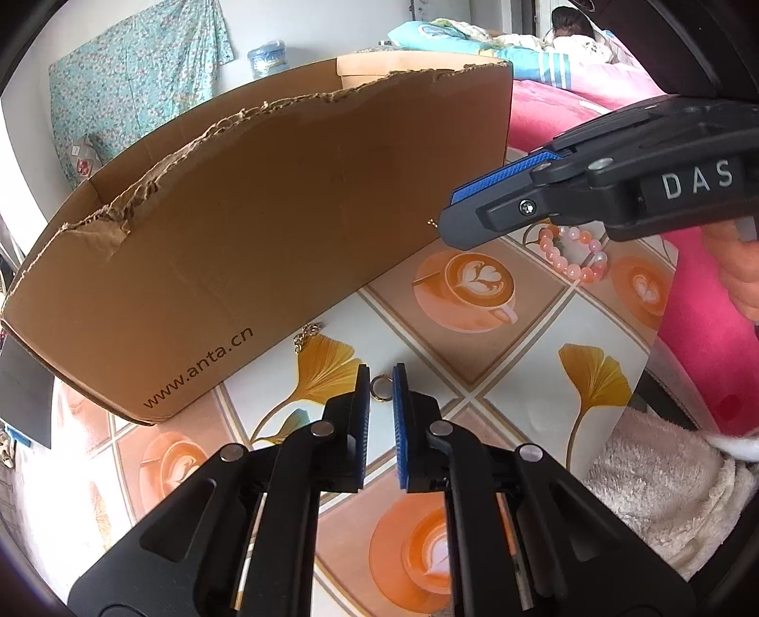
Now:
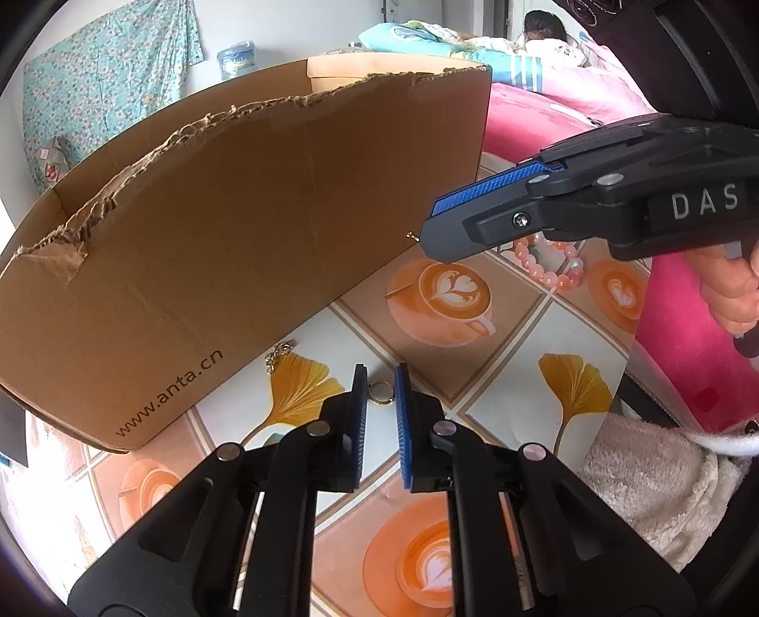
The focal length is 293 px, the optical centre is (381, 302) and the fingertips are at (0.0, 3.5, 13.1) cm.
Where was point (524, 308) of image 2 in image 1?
[547, 299]
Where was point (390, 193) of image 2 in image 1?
[415, 184]
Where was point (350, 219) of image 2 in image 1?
[378, 208]
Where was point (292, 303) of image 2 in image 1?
[322, 287]
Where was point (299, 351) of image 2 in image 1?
[327, 333]
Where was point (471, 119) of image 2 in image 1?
[494, 114]
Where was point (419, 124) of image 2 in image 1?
[442, 118]
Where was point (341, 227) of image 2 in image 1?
[369, 215]
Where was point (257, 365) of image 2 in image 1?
[286, 345]
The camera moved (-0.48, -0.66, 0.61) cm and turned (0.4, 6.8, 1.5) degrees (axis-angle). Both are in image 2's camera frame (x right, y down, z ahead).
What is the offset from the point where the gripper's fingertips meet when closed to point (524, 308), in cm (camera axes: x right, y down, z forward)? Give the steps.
Same point in image 1: (547, 299)
Lens distortion: too large to triangulate
Depth by eye: about 15.6 cm
Right of the camera: about 8.4 cm
Down from the camera: about 0.3 cm
From the fingertips = (right, down, depth) - fingertips = (8.4, 0.3, 15.6) - (0.0, 3.5, 13.1) = (8.4, -3.2, 2.5) cm
Between the fingers? no
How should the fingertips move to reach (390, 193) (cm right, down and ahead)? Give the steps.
Same point in image 1: (415, 184)
Lens distortion: too large to triangulate
Depth by eye: about 14.1 cm
Right of the camera: about 0.4 cm
Down from the camera: about -5.5 cm
From the fingertips = (right, down, depth) - fingertips = (0.4, -5.5, 14.1) - (0.0, 3.5, 13.1) = (0.4, -9.0, 1.0) cm
Between the fingers? no
